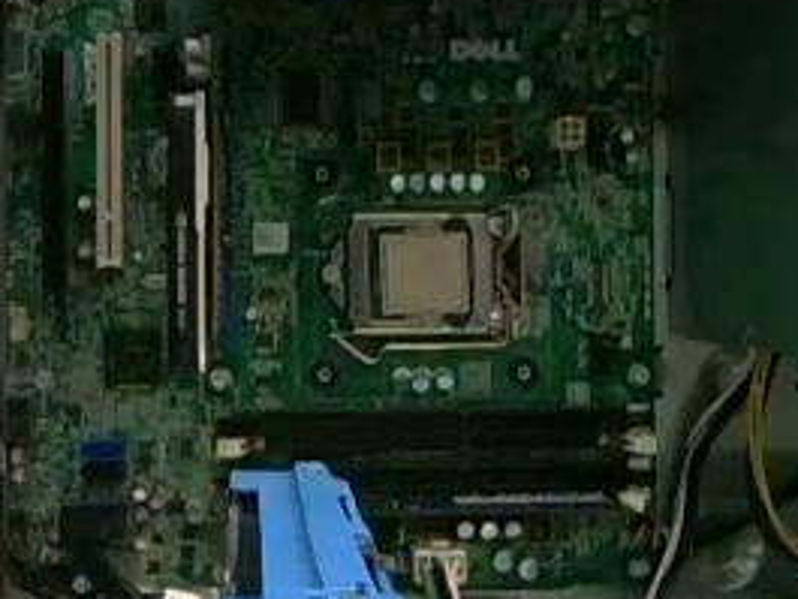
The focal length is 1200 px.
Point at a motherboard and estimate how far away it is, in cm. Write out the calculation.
Position in the image: (311, 224)
Opposite edges: (7, 263), (654, 263)
Apparent size = 654 - 7 = 647 px
Physical size ≈ 24.3 cm
Distance from the camera = focal length * physical size / apparent size = 1200 * 24.3 / 647 = 45.1 cm
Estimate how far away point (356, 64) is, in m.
0.447
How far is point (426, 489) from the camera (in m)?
0.441
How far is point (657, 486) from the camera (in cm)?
45.2
